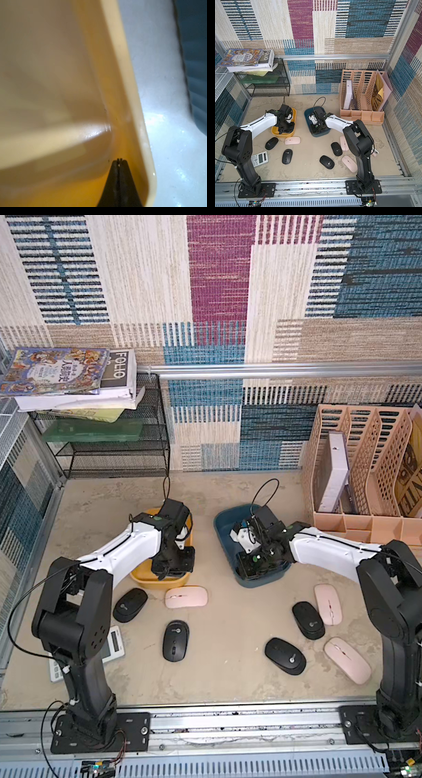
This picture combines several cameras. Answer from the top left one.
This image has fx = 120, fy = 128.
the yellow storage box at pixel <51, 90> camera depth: 10.8 cm
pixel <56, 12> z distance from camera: 8.9 cm
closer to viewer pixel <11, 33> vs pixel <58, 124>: pixel <11, 33>
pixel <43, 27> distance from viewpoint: 9.2 cm
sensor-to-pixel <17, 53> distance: 9.8 cm
